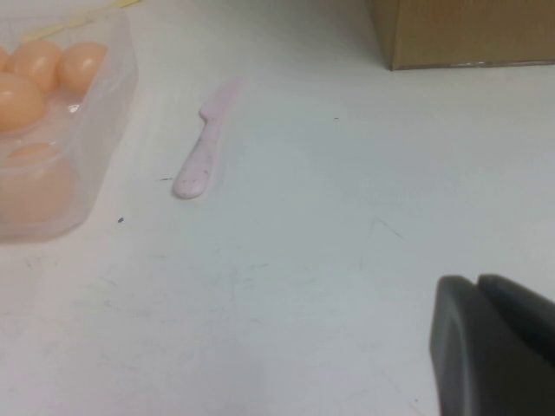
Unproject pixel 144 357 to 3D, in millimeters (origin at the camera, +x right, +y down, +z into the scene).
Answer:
(-60, 68, 250)

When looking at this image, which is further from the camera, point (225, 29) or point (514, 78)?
point (225, 29)

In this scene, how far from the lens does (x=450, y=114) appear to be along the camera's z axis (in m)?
0.388

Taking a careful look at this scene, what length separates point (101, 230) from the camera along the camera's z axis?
0.323 metres

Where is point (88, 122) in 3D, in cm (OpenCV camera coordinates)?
(-11.4, -5.7, 33.0)

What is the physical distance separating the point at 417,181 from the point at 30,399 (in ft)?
0.808

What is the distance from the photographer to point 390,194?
0.325 m

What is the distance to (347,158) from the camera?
357 millimetres

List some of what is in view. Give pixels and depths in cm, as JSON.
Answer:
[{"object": "box", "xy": [104, 104], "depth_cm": 35.9}]

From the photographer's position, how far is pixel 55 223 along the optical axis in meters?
0.317

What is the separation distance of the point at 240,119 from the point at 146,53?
0.151 metres

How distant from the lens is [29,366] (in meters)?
0.254

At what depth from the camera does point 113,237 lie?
31.7 cm

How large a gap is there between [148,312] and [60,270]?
0.067m

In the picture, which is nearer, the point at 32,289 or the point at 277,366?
the point at 277,366

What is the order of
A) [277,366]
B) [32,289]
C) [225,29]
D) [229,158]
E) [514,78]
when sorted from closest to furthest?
[277,366] < [32,289] < [229,158] < [514,78] < [225,29]

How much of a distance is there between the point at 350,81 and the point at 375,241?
0.187m

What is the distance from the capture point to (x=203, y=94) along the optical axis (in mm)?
429
